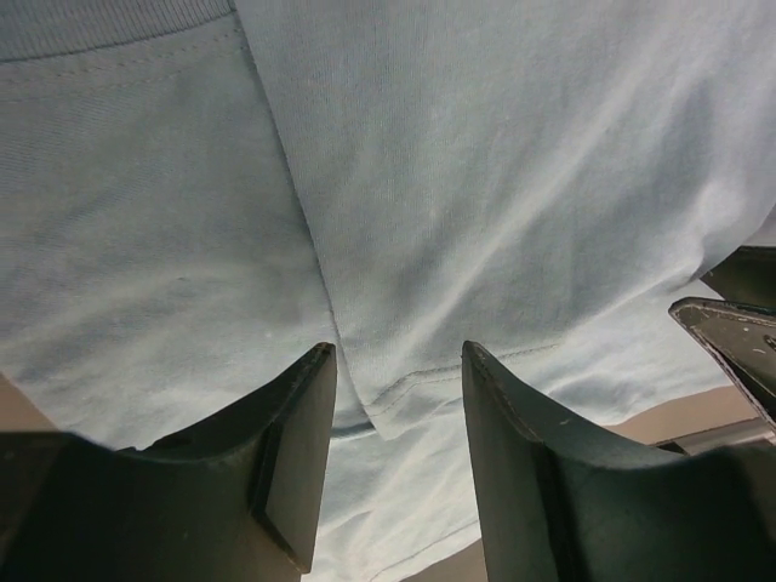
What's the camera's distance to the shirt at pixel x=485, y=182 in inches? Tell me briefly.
Roughly 5.9 inches from the viewpoint.

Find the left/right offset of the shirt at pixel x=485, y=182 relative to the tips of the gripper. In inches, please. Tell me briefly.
Close to 1.1 inches right.

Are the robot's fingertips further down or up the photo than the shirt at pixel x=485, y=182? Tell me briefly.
The robot's fingertips are further down in the photo.

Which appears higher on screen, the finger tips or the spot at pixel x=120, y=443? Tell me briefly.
The finger tips are higher in the image.

